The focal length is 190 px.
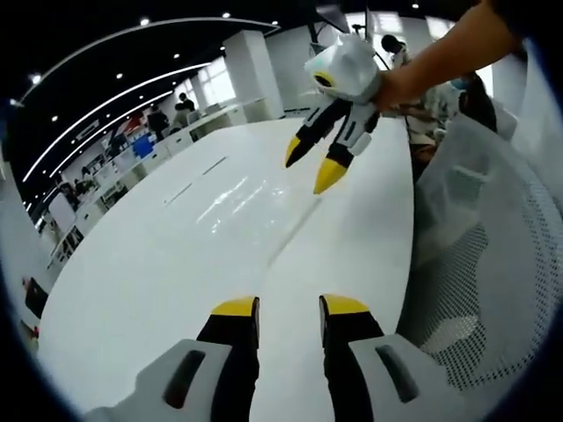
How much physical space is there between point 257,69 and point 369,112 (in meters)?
4.95

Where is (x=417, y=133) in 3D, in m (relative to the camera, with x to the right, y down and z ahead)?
(1.252, -0.761, 1.350)

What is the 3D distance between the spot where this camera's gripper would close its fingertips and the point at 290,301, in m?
0.09

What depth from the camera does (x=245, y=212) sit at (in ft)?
1.14

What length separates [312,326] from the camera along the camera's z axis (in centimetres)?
16.8

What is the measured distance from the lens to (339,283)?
19.9cm

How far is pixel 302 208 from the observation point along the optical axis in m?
0.32

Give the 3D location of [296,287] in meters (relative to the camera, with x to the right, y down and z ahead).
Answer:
(0.011, 0.090, 0.209)

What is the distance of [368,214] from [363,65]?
0.691ft

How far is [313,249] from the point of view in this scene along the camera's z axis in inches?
9.72

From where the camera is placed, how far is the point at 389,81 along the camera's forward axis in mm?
168

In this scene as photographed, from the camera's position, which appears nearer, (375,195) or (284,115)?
(375,195)

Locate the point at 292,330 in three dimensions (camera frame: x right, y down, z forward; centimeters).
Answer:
(0.6, 12.5, 17.0)

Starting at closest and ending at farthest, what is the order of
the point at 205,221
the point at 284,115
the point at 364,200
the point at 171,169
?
the point at 364,200, the point at 205,221, the point at 171,169, the point at 284,115

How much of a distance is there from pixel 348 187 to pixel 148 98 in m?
7.82

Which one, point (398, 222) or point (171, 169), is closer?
point (398, 222)

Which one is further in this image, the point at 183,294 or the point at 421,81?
the point at 183,294

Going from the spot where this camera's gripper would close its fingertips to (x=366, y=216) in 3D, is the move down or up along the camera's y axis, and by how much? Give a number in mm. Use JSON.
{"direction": "up", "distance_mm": 44}

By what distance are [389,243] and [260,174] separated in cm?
33.3

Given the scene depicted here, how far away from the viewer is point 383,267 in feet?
0.65

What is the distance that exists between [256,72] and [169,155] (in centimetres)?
326.5

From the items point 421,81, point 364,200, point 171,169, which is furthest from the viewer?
point 171,169

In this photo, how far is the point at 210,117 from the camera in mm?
2881

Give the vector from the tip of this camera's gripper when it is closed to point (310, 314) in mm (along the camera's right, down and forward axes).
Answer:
(28, 60, 55)

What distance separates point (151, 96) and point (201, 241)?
766.2 centimetres

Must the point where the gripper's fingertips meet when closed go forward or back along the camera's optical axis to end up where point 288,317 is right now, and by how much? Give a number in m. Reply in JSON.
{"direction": "forward", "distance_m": 0.057}

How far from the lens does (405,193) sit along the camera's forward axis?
283 millimetres
